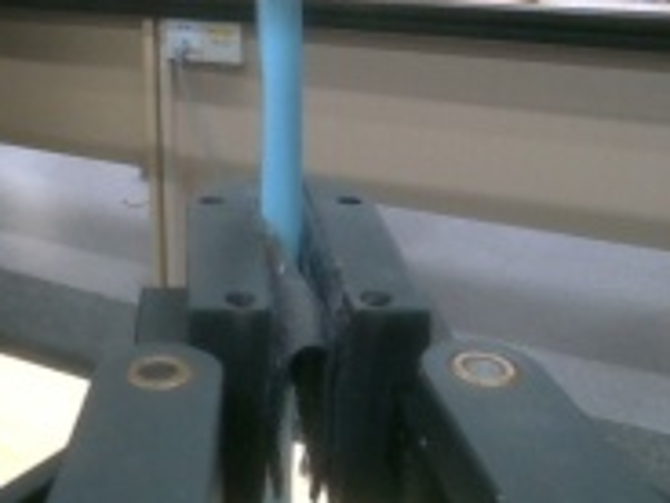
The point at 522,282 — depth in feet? 6.9
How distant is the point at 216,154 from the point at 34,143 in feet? 1.6
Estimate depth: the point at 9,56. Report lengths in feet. 5.7
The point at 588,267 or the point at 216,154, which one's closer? point at 216,154
